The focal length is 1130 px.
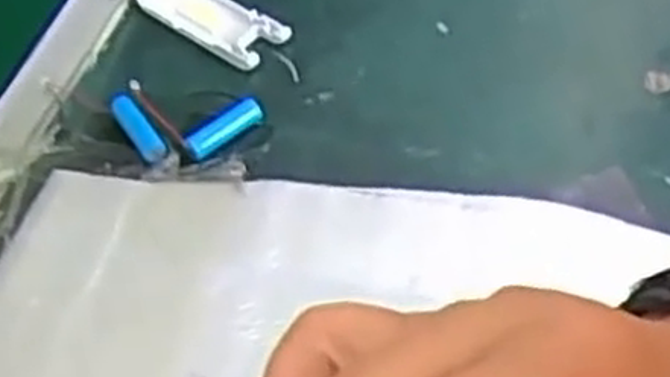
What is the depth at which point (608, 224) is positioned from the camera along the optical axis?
586mm

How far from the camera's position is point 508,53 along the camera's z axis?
69.4 cm

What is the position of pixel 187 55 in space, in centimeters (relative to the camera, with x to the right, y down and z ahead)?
(-9.3, -8.4, 71.0)

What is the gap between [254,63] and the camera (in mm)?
696

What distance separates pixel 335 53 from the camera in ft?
2.30

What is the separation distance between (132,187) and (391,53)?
182 mm

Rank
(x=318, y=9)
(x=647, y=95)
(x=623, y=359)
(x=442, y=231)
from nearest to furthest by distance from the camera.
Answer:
(x=623, y=359), (x=442, y=231), (x=647, y=95), (x=318, y=9)

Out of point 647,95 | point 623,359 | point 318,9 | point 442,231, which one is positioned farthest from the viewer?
point 318,9

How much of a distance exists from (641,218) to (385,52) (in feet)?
0.64

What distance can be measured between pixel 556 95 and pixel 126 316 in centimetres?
28.1

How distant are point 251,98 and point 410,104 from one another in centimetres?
9.6

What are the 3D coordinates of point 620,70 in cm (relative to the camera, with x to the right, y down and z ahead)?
(17.0, -7.0, 67.6)

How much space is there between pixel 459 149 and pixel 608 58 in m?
0.11

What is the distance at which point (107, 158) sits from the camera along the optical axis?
2.145 ft

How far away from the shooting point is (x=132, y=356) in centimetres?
56.2

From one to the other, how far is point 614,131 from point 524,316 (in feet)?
1.38

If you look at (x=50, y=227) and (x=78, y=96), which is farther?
(x=78, y=96)

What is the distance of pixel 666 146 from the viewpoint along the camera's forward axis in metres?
0.63

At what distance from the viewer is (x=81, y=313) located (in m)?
0.58

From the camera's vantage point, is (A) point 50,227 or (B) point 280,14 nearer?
(A) point 50,227

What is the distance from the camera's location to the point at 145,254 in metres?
0.60

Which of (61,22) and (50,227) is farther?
(61,22)

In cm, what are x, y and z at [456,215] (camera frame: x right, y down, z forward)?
(6.3, 1.4, 59.4)
